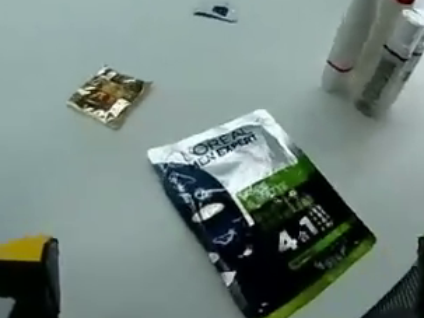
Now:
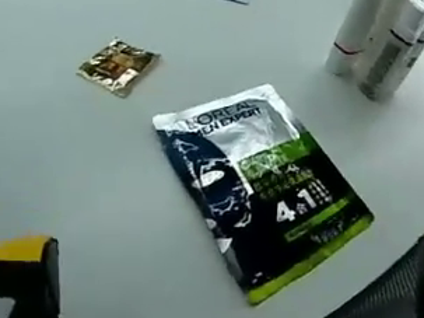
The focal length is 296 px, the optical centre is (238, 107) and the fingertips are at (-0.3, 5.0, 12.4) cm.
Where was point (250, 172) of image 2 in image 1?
[250, 202]
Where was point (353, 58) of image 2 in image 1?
[347, 75]
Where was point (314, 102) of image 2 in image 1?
[310, 123]
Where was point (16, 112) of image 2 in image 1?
[8, 148]
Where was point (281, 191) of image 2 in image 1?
[283, 220]
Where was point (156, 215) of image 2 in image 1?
[156, 246]
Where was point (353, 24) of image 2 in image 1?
[346, 41]
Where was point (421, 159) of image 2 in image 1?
[420, 173]
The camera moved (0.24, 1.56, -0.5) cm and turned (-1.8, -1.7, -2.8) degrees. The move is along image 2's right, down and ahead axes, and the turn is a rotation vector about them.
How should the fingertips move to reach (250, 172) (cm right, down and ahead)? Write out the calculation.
In image 1: (250, 202)
Lens distortion: too large to triangulate
Depth ≈ 22.0 cm
Right of the camera = (x − centre x) × depth ÷ focal length = (250 − 238) × 22.0 ÷ 296 = 0.9 cm
Down from the camera = (y − centre y) × depth ÷ focal length = (172 − 107) × 22.0 ÷ 296 = 4.8 cm
Offset = (right, down, depth) − fingertips = (0.9, 4.8, 22.0) − (-0.3, 5.0, 12.4) = (1.2, -0.2, 9.6) cm
Between the fingers? no
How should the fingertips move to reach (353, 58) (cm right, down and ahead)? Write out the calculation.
In image 1: (347, 75)
Lens distortion: too large to triangulate
Depth ≈ 31.3 cm
Right of the camera ≈ 13.0 cm
Down from the camera ≈ -5.6 cm
Offset = (right, down, depth) − fingertips = (13.0, -5.6, 31.3) − (-0.3, 5.0, 12.4) = (13.3, -10.6, 18.9) cm
Between the fingers? no
